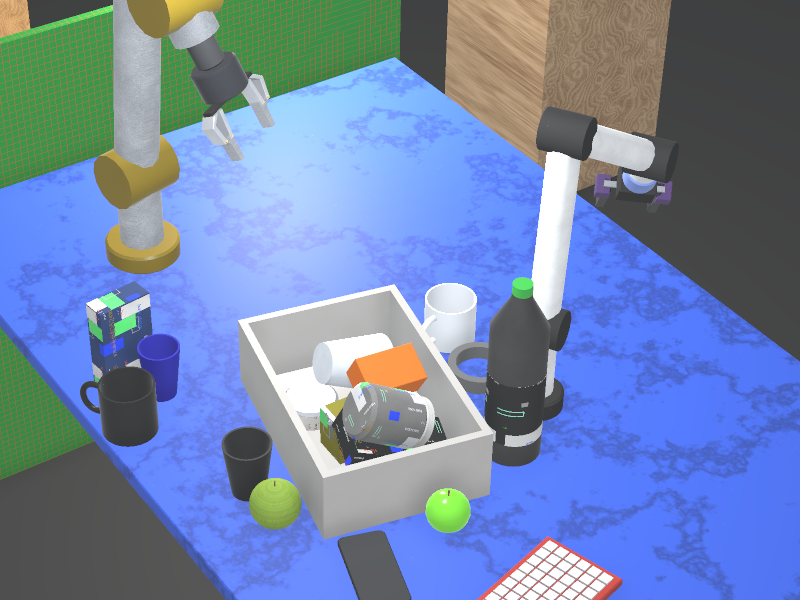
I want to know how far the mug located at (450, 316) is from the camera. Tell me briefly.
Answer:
It's about 2.96 m away.
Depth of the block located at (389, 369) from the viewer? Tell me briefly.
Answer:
The depth is 2.77 m.
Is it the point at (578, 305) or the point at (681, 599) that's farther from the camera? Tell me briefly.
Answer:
The point at (578, 305) is the farther one.
